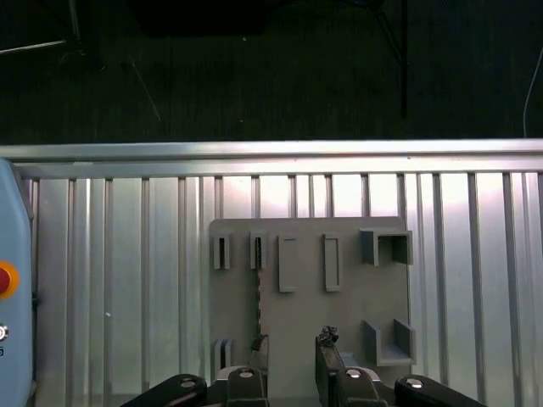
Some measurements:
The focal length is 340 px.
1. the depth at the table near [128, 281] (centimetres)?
35.6
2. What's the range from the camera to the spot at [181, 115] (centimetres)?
119.2
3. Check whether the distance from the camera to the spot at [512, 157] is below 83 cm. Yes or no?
Yes
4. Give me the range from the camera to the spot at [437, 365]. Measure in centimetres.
35.7
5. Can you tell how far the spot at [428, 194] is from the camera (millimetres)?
369
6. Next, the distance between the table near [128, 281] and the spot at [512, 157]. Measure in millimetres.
444
